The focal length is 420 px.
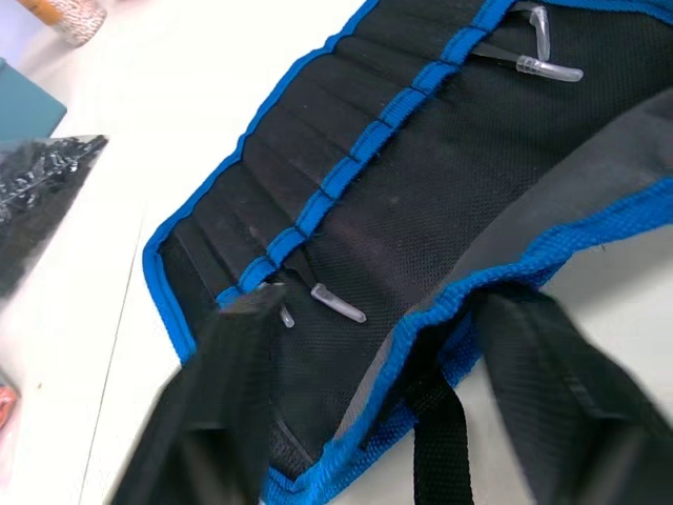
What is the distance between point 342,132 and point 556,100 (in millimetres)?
82

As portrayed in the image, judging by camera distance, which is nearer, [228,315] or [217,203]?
[228,315]

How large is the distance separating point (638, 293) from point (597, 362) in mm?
51

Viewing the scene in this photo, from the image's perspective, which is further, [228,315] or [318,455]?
[318,455]

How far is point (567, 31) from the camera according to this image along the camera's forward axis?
148 millimetres

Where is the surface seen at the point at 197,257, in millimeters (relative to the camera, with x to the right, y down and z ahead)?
(-65, 3, 193)

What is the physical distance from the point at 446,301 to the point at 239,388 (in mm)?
43

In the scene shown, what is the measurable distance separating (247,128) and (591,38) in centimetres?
15.5

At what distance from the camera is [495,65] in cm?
15.0

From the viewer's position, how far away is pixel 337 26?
22.3 centimetres

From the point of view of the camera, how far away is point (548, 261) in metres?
0.081

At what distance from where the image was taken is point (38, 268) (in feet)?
0.949

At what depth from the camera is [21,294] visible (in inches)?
11.23

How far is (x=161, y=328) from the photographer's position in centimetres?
18.8

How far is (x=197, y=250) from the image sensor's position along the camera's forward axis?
0.641ft

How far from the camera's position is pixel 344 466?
10.5cm

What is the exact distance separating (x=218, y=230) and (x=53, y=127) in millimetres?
298

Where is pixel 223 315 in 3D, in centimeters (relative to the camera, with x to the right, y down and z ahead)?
(-2.1, 1.2, 7.6)

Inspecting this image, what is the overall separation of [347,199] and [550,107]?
0.247 feet

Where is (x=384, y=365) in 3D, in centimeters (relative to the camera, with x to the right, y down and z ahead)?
(1.1, 2.6, 9.5)

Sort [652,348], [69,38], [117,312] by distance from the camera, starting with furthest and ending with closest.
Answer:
[69,38] > [117,312] > [652,348]

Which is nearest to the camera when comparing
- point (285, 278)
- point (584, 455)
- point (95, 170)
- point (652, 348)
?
point (584, 455)

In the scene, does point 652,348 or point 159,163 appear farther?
point 159,163
